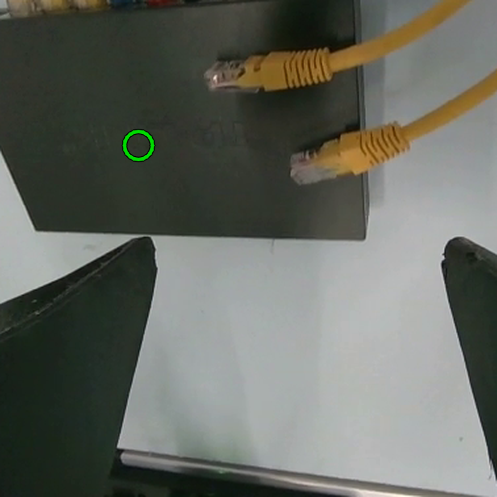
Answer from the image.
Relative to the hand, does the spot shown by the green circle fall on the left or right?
Pretty sure it's left.
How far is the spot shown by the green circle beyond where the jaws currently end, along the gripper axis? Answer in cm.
Approx. 7cm.
